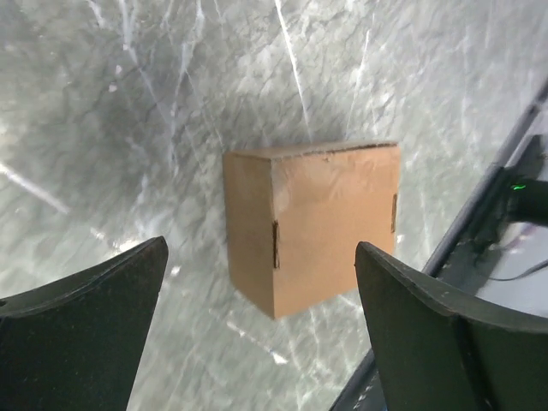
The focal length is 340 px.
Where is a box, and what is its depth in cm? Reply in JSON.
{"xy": [312, 226], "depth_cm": 20.8}
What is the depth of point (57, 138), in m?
0.178
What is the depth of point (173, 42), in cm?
19.9
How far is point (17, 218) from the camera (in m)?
0.175
